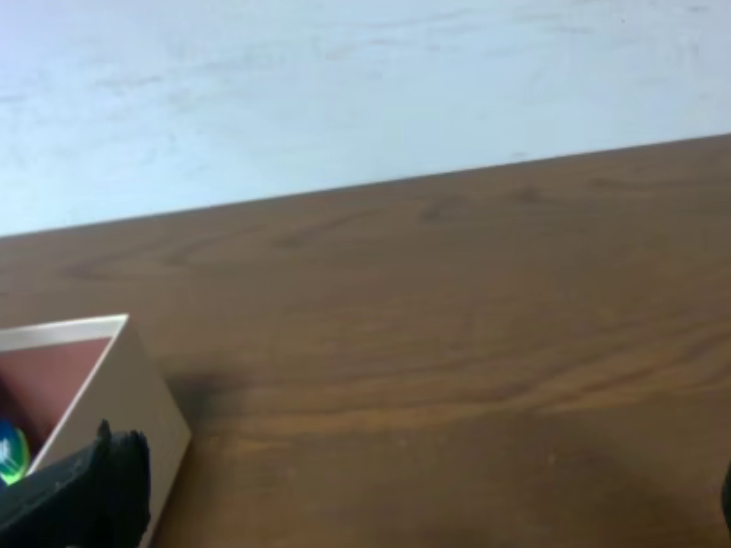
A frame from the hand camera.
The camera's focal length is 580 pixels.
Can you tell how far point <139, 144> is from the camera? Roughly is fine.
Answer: About 62 centimeters
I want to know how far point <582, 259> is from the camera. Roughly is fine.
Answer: About 43 centimeters
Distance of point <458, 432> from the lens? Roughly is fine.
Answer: About 32 centimeters
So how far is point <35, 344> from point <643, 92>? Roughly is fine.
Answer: About 54 centimeters
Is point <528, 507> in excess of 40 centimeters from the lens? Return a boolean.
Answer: False
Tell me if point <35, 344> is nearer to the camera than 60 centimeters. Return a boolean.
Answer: True
